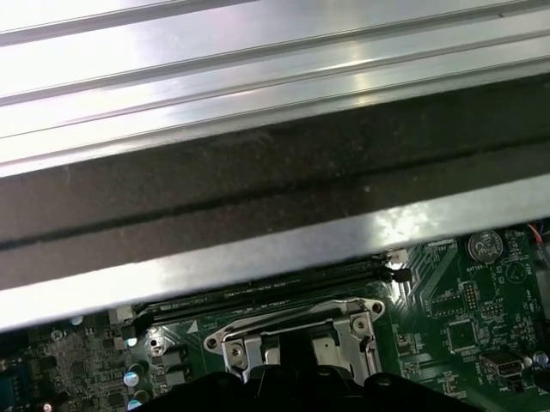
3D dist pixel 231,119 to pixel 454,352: 18.9 centimetres
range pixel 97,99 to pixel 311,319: 18.5 centimetres
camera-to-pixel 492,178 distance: 4.3 centimetres
